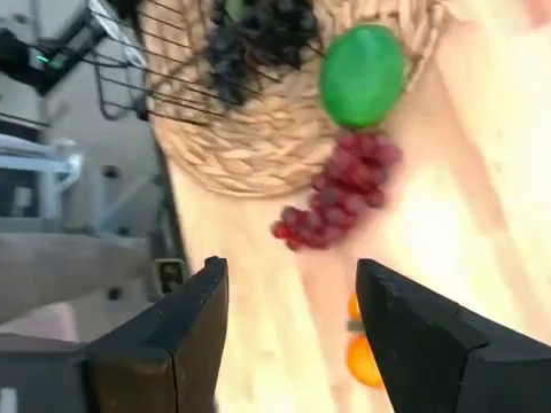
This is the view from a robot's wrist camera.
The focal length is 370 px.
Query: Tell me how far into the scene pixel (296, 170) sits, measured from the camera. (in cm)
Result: Roughly 37.8 centimetres.
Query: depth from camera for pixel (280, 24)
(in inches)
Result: Roughly 12.1 inches.
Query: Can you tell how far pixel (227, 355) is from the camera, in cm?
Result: Roughly 41.9 centimetres.
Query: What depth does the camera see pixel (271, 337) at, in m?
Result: Roughly 0.391 metres.
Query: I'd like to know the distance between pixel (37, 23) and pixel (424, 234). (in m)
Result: Roughly 3.211 metres.
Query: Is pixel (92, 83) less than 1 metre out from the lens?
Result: No.
